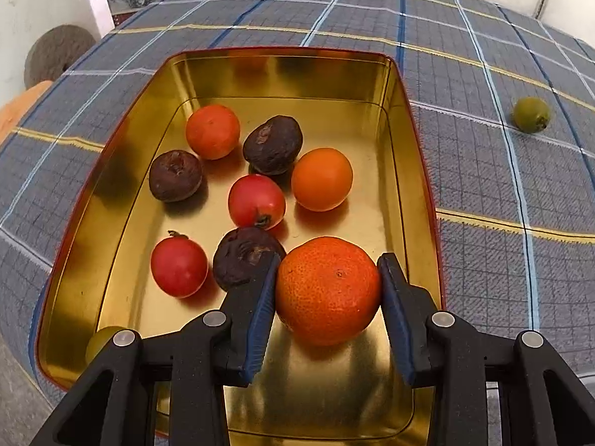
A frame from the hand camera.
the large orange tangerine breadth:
3.9 cm.
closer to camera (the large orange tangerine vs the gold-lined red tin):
The large orange tangerine.
